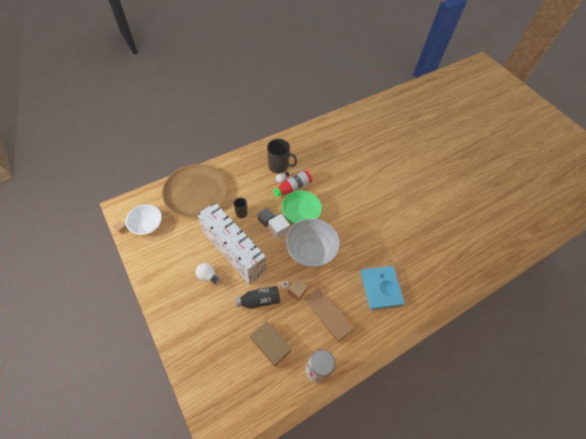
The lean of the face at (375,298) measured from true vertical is 90 deg.
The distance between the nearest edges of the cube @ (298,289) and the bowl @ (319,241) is 0.042 m.
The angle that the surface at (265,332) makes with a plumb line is 90 deg.
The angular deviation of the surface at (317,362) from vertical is 90 deg.
